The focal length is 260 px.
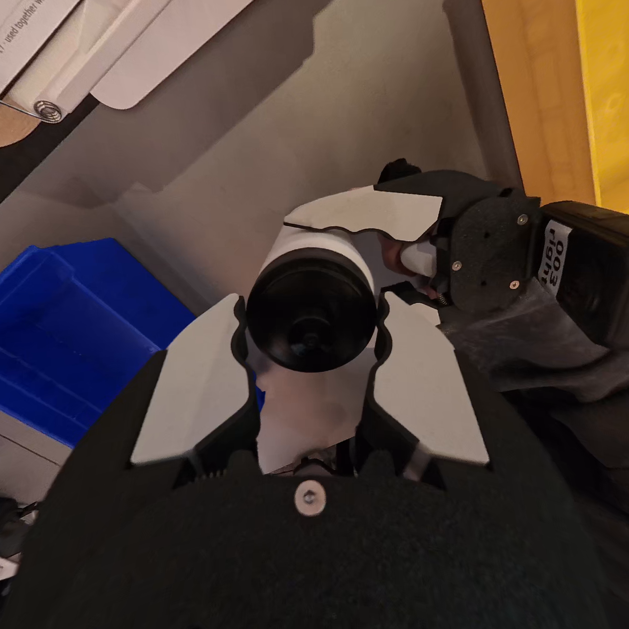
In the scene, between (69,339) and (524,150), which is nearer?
(524,150)

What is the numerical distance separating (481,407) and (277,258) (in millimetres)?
97

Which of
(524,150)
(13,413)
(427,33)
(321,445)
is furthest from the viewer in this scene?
(321,445)

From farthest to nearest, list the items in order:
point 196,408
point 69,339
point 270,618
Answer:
point 69,339 → point 196,408 → point 270,618

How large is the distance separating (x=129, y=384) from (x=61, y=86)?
182mm

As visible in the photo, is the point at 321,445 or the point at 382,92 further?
the point at 321,445

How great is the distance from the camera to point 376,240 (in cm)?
32.8

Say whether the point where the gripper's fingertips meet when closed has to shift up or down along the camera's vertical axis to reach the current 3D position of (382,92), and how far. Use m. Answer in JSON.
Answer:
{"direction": "up", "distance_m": 0.207}

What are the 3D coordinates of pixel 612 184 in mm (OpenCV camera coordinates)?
(342, -149, 303)

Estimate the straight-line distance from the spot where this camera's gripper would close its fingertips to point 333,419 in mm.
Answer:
392

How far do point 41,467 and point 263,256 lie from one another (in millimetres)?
647

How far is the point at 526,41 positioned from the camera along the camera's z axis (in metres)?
0.205

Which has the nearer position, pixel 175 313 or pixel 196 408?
pixel 196 408

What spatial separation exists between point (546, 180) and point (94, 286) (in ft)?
1.475

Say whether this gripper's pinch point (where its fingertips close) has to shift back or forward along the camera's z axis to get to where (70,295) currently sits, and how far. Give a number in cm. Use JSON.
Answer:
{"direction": "forward", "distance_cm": 20.3}

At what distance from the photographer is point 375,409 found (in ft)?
0.230

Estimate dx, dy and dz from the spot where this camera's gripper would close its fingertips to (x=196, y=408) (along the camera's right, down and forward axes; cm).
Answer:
(-3.0, 3.5, -7.3)

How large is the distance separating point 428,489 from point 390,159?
317mm

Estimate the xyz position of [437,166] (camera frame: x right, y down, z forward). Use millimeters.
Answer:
(135, -163, 291)

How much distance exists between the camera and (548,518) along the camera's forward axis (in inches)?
1.96

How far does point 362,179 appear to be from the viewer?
0.294m

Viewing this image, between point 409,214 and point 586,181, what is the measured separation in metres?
0.187

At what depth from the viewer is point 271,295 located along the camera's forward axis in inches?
4.76

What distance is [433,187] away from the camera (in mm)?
150

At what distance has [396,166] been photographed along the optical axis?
0.167 meters

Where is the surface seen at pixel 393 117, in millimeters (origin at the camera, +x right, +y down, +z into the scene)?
(80, -201, 269)

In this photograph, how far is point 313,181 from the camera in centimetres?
29.4
